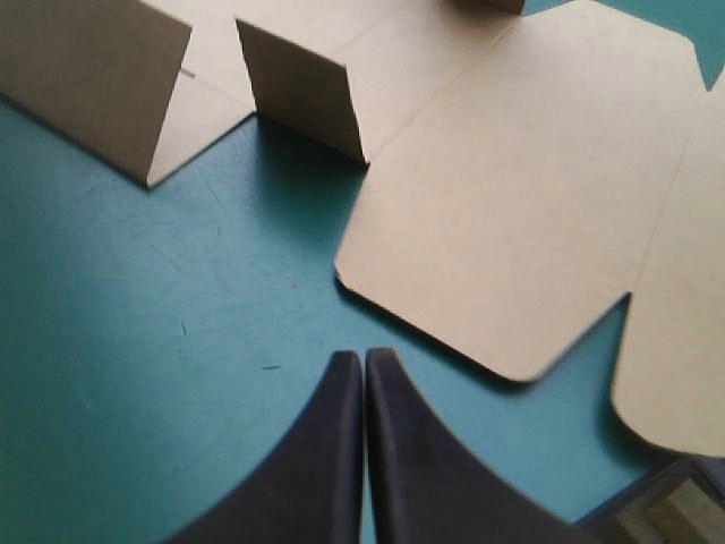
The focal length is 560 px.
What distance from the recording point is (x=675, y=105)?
1.575 ft

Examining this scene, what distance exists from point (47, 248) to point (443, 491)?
1.029 ft

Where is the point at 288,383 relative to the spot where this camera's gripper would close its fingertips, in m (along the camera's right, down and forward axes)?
(-0.036, 0.038, 0.159)

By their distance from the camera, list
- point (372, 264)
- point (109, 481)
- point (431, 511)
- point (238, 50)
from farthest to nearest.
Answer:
point (238, 50) → point (372, 264) → point (109, 481) → point (431, 511)

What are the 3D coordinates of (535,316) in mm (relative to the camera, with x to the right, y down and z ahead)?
(101, 42, 321)

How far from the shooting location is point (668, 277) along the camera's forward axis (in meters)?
0.35

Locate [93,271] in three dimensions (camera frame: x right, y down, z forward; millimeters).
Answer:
(-146, 15, 312)

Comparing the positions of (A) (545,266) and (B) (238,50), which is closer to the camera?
(A) (545,266)

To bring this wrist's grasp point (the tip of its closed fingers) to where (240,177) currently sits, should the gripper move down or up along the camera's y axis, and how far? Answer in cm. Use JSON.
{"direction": "up", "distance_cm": 7.6}

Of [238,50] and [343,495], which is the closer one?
[343,495]

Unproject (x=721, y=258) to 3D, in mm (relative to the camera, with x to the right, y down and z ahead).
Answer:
(234, 10, 366)

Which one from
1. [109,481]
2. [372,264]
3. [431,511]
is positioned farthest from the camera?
[372,264]

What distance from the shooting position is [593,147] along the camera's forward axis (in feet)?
1.41

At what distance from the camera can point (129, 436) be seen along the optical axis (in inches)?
10.04

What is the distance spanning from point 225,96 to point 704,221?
0.35 metres

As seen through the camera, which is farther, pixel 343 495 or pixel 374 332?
pixel 374 332

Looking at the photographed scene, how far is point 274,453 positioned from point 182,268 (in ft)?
0.84

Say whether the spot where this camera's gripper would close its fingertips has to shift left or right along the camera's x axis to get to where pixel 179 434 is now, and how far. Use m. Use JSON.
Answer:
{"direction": "left", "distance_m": 0.083}

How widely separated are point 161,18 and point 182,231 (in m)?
0.13

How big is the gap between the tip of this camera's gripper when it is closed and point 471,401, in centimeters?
17.8

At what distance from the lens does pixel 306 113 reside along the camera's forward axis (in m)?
0.39

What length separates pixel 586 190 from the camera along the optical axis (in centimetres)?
39.7

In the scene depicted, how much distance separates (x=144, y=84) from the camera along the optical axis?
35.5 centimetres

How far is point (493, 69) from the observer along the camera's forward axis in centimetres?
49.3

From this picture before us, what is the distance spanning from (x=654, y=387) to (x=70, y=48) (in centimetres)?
40.7

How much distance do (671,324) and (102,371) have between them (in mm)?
310

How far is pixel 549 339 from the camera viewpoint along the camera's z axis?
31.2 centimetres
